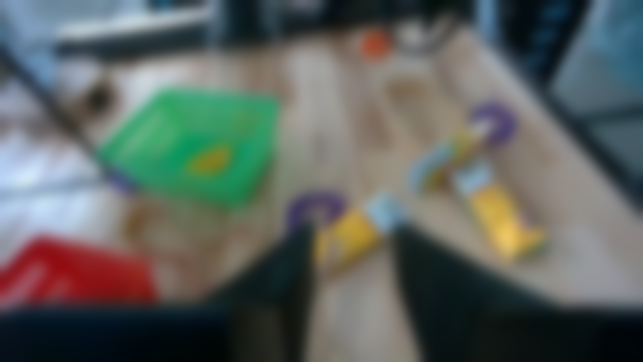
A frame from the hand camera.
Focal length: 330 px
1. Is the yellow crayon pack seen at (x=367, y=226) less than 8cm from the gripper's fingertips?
no
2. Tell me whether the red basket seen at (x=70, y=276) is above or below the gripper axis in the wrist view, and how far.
down by 11.0cm
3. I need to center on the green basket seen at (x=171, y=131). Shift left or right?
left
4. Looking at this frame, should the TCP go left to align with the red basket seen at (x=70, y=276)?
yes
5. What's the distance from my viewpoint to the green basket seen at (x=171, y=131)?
about 38.6cm
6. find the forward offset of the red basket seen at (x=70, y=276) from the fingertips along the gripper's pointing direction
about 12.9cm
